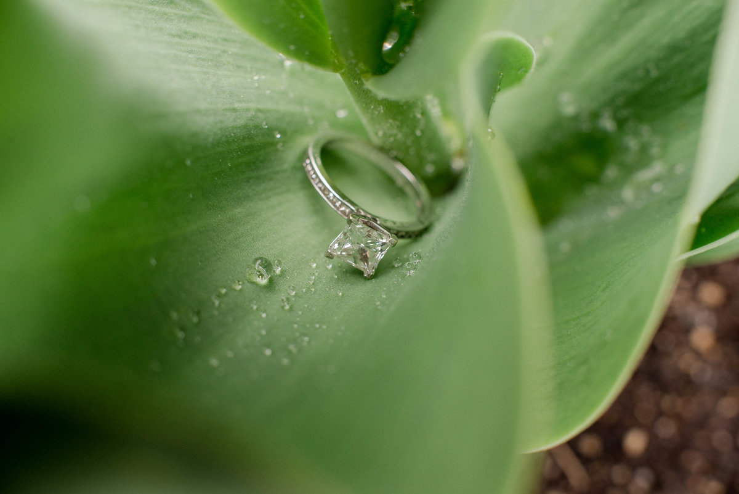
> Please tell me the depth of the diamond ring at pixel (361,221) as seen from the camera. Roughly is fine.
around 10 centimetres
> is the diamond ring at pixel (361,221) thinner than 3 centimetres across
(Y/N)
Y
